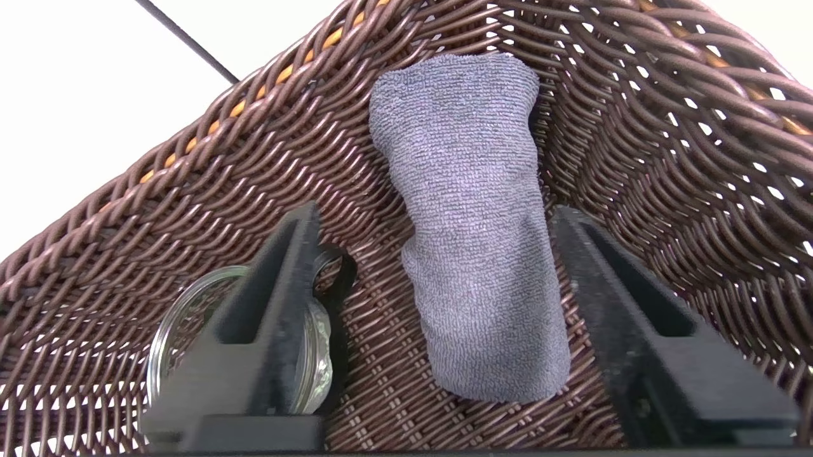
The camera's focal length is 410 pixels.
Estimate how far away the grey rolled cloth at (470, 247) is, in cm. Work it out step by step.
Physical size ~ 12.4 cm
Endpoints: (448, 54), (488, 400)
Size in the image = sqrt((488 - 448)**2 + (400 - 54)**2) = 348 px
Depth = focal length * physical size / size in the image = 410 * 12.4 / 348 = 14.6 cm
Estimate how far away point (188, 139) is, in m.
0.143
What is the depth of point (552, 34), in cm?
13.8
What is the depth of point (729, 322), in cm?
13.3
